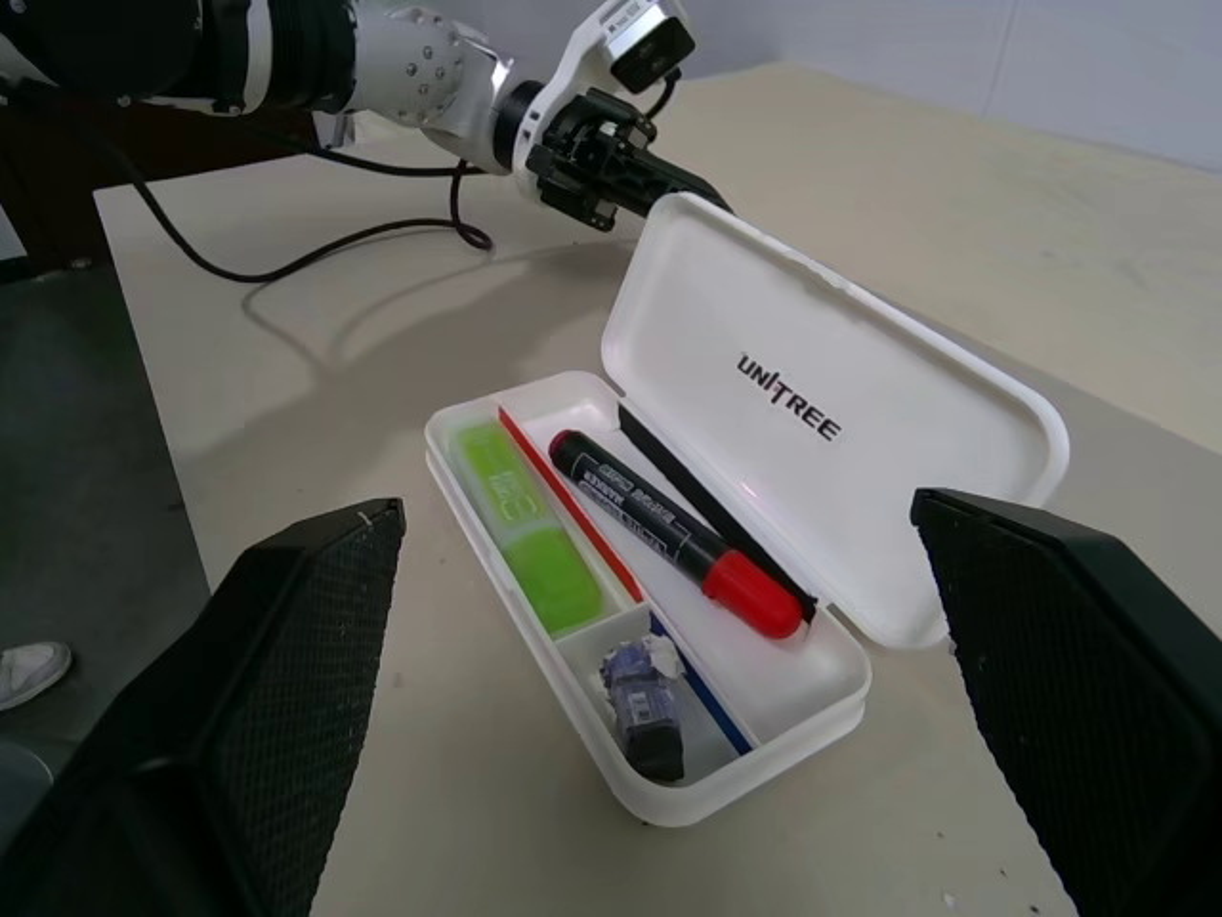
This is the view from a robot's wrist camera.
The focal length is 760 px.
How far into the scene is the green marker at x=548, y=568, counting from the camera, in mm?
The camera is 266 millimetres from the green marker at x=548, y=568.
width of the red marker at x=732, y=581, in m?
It's about 0.017 metres across.
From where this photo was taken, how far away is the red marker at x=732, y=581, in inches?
9.9 inches from the camera.
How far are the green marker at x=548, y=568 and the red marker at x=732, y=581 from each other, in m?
Around 0.064 metres.
